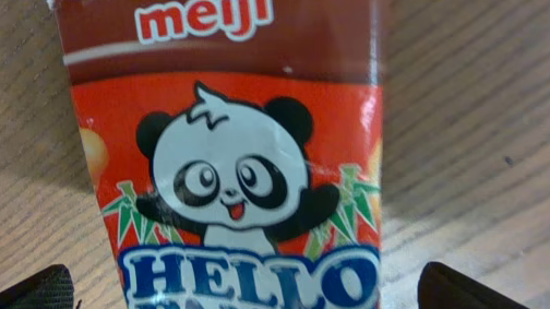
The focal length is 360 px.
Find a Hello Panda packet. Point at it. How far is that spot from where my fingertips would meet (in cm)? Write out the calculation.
Where the fingertips would meet: pixel (239, 292), depth ~ 9.5 cm
Hello Panda packet: pixel (223, 59), depth ~ 5.9 cm
Ahead = object depth - fingertip depth = 5.9 - 9.5 = -3.6 cm
Right of the fingertips ~ -0.3 cm
Down from the fingertips ~ -5.2 cm
Straight-line distance = sqrt(ahead**2 + right**2 + down**2) = sqrt((-3.6)**2 + (-0.3)**2 + (-5.2)**2) = 6.3 cm
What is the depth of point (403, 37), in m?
0.100
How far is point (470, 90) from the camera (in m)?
0.102
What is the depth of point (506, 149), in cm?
10.5
